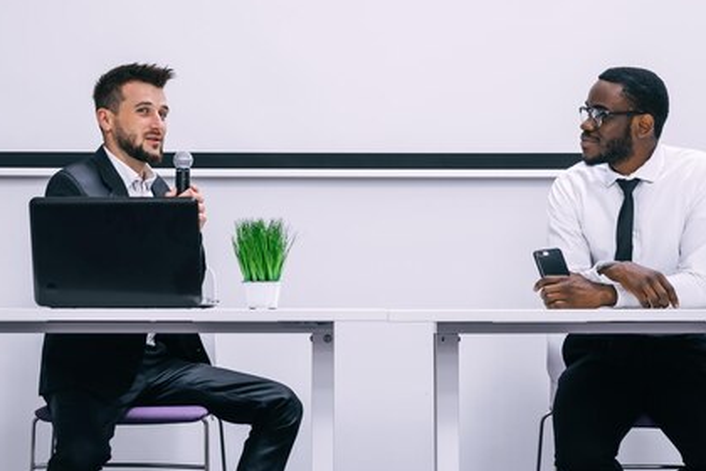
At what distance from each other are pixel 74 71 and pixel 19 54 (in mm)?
184

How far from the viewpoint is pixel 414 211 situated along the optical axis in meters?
3.50

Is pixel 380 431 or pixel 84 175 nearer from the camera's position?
pixel 84 175

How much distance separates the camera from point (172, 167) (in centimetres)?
345

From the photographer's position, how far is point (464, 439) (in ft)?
11.4

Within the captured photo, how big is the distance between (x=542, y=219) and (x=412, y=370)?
2.12ft

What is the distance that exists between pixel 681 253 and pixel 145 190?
1486 millimetres

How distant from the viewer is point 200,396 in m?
2.75

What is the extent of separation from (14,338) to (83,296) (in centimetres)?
128

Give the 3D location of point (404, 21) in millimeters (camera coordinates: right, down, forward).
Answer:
(164, -688, 3507)

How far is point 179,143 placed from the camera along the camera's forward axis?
3466mm

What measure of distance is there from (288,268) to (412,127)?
1.99ft

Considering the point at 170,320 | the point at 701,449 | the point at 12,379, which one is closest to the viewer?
the point at 170,320

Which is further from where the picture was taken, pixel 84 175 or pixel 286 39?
pixel 286 39

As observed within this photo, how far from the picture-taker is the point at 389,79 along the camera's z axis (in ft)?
11.5

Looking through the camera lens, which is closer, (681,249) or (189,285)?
(189,285)

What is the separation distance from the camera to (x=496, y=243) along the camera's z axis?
351 centimetres

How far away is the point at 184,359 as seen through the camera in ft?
9.43

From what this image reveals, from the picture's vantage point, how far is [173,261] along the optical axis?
2.29 m

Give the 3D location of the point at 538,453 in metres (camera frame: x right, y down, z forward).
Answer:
(0.55, 0.64, 3.17)

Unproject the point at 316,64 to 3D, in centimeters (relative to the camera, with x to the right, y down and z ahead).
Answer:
(-12, -55, 349)

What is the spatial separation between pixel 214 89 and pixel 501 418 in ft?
4.60

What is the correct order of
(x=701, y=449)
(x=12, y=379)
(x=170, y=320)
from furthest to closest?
(x=12, y=379), (x=701, y=449), (x=170, y=320)
